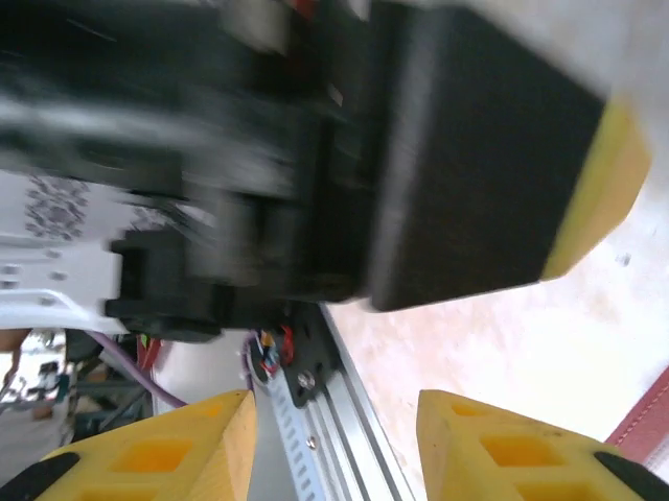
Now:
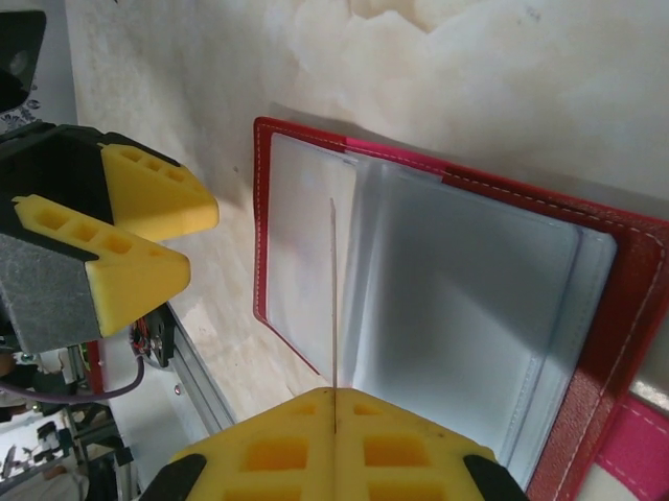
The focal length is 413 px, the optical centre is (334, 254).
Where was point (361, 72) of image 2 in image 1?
out of view
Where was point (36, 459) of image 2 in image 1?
[28, 393]
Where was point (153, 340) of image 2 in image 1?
[298, 373]
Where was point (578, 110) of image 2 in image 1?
out of view
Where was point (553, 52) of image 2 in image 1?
out of view
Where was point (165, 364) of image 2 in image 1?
[301, 405]
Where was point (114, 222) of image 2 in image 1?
hidden
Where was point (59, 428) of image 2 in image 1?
[60, 371]
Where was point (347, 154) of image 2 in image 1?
out of view
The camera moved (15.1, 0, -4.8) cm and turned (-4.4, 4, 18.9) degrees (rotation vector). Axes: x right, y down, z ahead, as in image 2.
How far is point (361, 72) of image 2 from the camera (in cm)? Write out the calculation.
In image 1: out of view, so can't triangulate
Depth by eye ≈ 13.9 cm
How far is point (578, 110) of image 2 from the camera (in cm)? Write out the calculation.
In image 1: out of view, so can't triangulate
Depth by eye ≈ 9.1 cm
